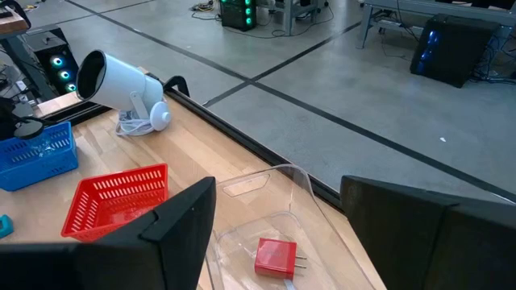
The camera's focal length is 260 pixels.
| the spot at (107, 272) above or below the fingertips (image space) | Below. |
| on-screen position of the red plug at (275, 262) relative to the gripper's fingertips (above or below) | Below. |
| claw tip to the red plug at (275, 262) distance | 29.8 cm. |
